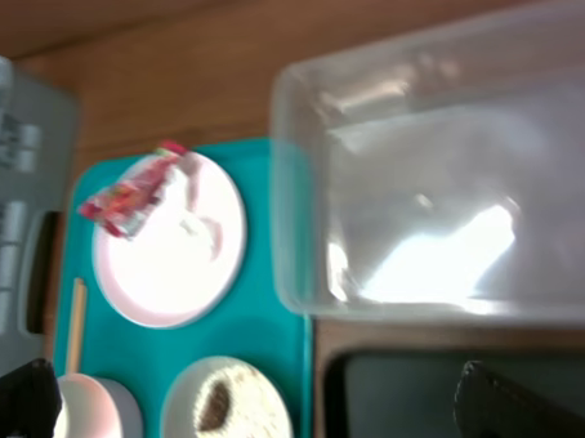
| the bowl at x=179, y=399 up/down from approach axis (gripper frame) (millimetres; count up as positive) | -233 |
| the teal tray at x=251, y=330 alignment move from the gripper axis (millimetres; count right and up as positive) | (-5, -181) |
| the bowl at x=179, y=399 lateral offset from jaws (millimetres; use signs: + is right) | -72 |
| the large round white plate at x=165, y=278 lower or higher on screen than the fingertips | higher |
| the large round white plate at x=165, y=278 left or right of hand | left |
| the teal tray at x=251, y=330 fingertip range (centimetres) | 30.9 |
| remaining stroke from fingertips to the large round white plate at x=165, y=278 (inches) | 12.2 |
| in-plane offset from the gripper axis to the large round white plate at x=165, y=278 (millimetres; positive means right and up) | (-98, -160) |
